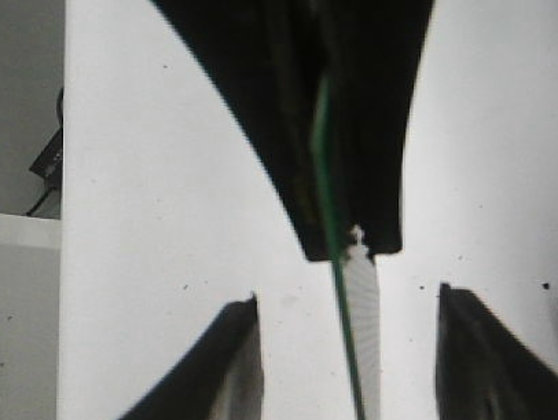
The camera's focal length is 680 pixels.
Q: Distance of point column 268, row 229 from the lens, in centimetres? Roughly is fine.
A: around 30 centimeters
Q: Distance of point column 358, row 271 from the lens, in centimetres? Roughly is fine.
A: around 12 centimeters
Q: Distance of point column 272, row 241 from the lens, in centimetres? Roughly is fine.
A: around 30 centimeters
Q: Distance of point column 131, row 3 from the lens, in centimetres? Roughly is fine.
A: around 37 centimeters
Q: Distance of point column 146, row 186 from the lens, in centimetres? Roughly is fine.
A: around 33 centimeters
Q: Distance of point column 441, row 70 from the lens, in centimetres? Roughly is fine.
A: around 30 centimeters
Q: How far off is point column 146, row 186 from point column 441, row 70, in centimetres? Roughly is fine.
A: around 15 centimeters
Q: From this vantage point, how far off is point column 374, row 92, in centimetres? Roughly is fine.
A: around 10 centimeters
